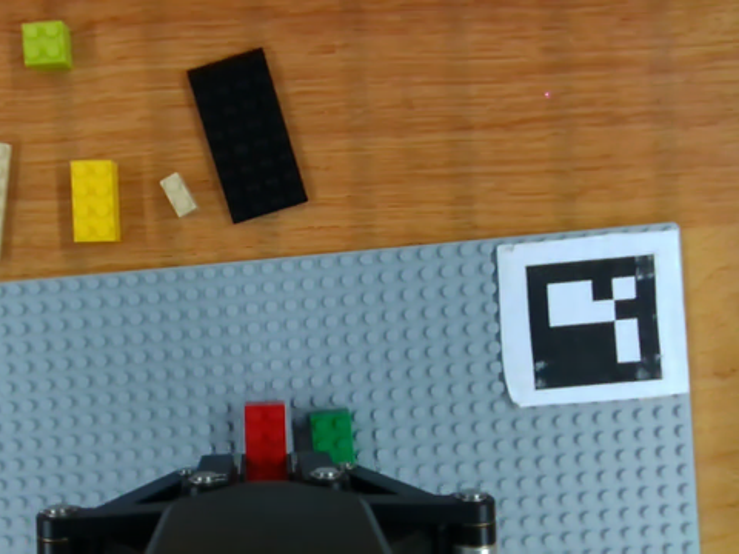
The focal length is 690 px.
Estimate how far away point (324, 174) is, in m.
0.28
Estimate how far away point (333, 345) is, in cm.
28.3
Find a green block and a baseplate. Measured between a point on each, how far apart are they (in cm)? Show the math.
Green block: at (46, 48), depth ≈ 27.4 cm
Baseplate: at (96, 371), depth ≈ 28.8 cm
Gap across the image ≈ 13.0 cm
Depth gap = 28.8 - 27.4 = 1.4 cm
Total distance = sqrt(gap across the image^2 + depth gap^2) = sqrt(13.0^2 + 1.4^2) = 13.1 cm
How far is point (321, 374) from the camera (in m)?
0.28
